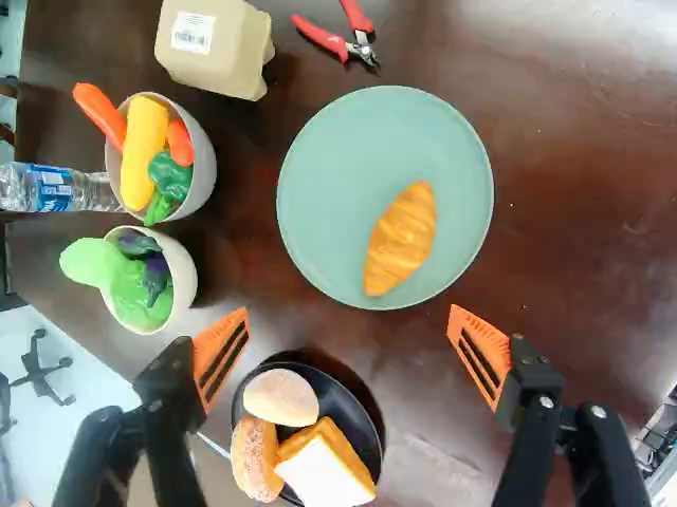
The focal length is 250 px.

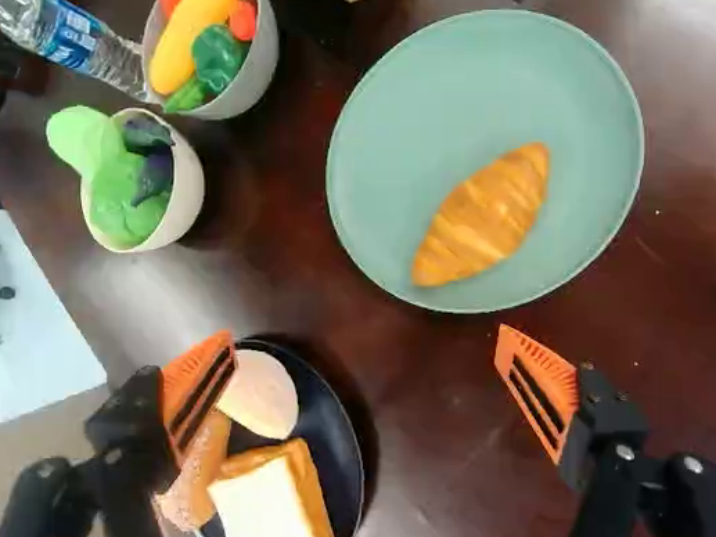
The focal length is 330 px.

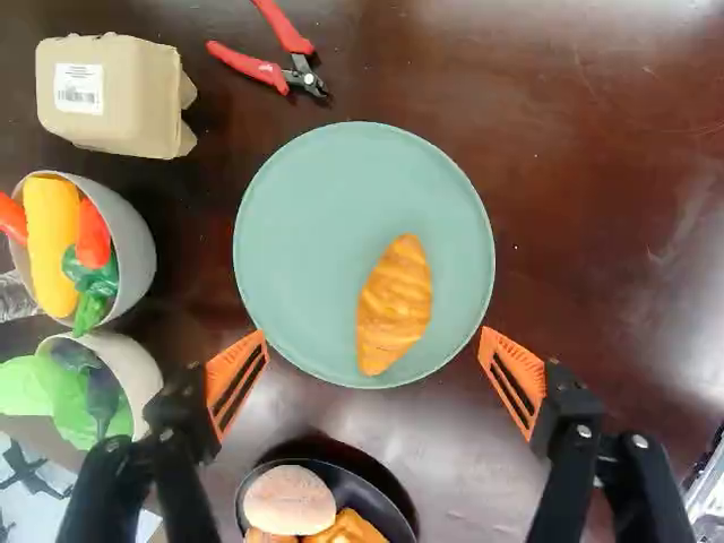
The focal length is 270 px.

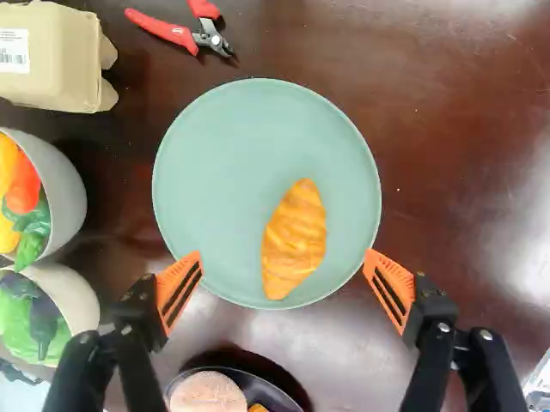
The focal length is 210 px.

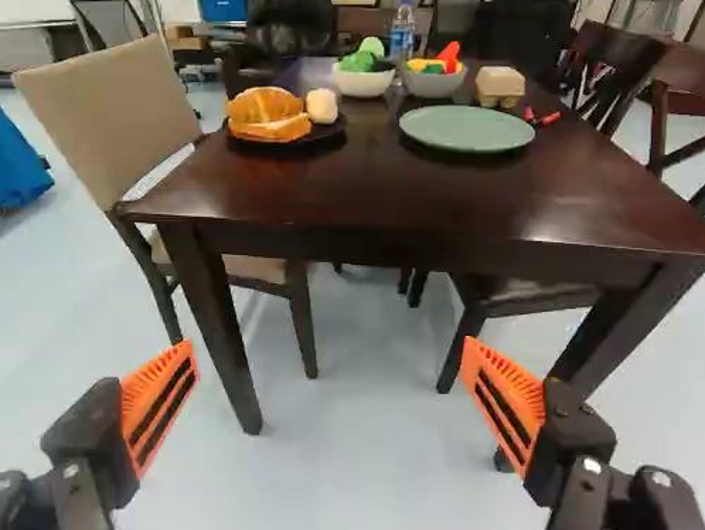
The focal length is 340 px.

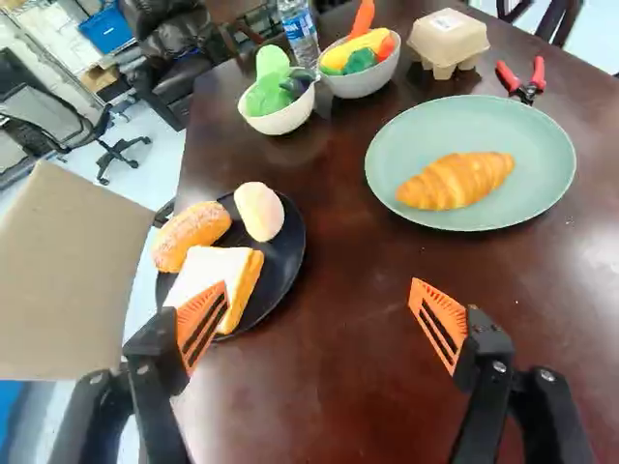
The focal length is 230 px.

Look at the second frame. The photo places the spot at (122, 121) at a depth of 387 mm.
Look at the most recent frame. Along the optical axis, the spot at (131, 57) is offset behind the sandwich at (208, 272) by 2070 mm.
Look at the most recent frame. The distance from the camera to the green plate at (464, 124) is 354 mm.
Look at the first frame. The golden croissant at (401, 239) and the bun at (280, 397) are 262 mm apart.
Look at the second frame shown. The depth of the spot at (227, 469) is 353 mm.
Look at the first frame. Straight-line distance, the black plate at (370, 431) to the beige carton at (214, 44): 521 mm.
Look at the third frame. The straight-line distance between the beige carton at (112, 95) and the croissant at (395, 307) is 294 mm.
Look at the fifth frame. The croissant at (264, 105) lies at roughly 595 mm from the camera.
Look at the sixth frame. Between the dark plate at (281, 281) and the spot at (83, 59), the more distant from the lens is the spot at (83, 59).
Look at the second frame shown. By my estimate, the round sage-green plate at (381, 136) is 317 mm from the camera.
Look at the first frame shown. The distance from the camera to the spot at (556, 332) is 277 mm.
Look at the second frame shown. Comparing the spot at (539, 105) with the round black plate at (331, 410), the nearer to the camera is the spot at (539, 105).
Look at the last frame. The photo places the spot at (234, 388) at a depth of 271 mm.
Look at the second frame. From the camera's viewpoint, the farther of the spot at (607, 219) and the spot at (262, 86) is the spot at (262, 86).
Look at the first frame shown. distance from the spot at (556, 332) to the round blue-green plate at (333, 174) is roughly 317 mm
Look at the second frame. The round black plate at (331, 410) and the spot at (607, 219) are 293 mm apart.
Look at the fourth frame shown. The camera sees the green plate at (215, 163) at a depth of 230 mm.
